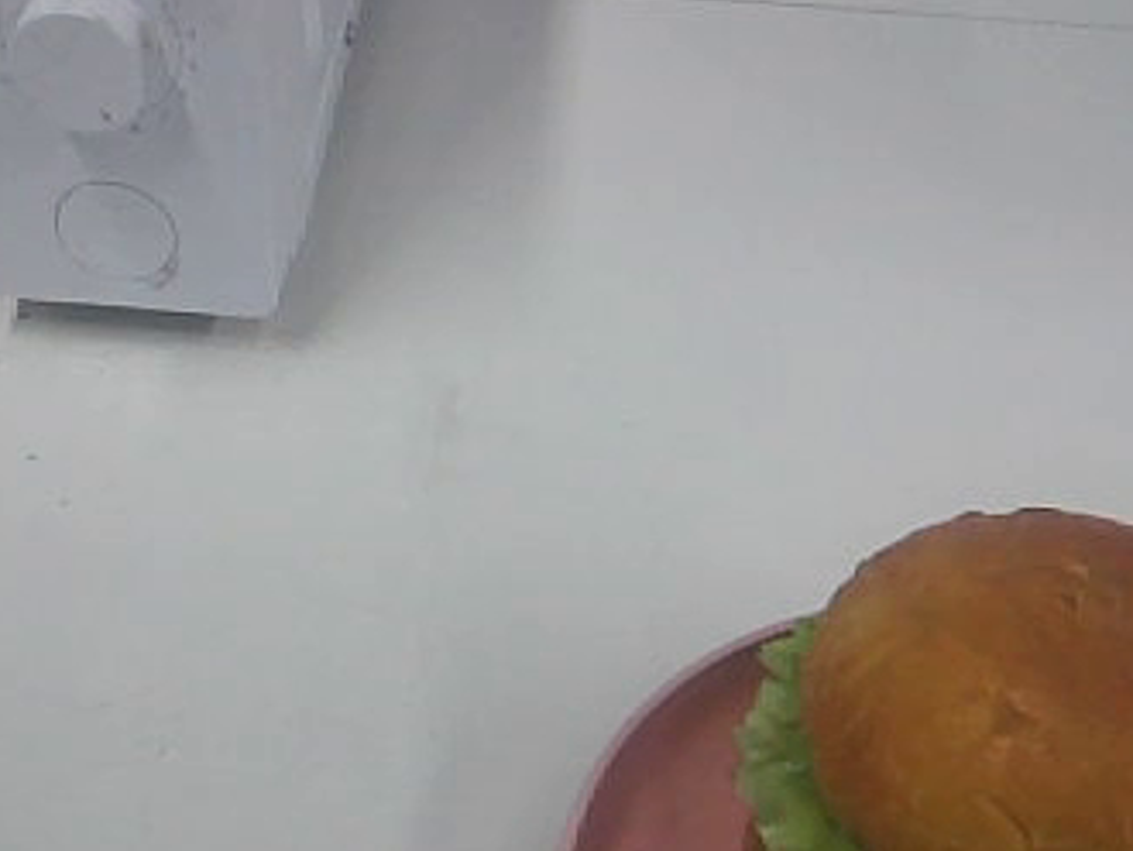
The small round button seen at (118,235) is approximately 1.3 inches in width.
Between the burger and the small round button seen at (118,235), the more distant from the lens is the small round button.
The 3D distance between the small round button seen at (118,235) and the burger seen at (1048,698) comes to 11.7 inches.
